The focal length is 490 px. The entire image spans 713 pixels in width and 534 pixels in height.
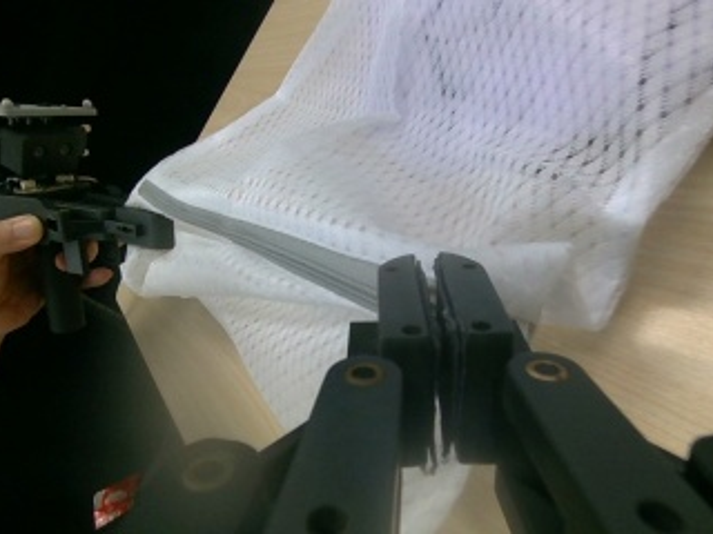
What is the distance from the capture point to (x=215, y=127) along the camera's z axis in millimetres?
549

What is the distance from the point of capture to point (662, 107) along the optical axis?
0.148 meters

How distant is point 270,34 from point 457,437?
545 mm

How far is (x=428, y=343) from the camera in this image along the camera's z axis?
0.077 metres

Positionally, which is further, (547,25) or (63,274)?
(63,274)

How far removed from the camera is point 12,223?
0.271 m

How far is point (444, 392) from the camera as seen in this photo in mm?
83

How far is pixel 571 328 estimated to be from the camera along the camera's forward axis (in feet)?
0.568

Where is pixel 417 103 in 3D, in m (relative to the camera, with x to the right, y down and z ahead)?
(0.030, -0.079, 0.231)

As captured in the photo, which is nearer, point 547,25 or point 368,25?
point 547,25

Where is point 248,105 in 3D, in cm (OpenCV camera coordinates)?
(-10.9, -16.5, 50.0)

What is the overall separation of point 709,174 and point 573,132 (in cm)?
4.7

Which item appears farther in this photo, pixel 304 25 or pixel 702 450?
pixel 304 25

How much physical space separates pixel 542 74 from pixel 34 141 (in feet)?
1.004

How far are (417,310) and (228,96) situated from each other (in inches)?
21.11

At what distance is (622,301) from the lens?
162 millimetres

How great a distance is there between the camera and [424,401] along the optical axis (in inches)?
3.06
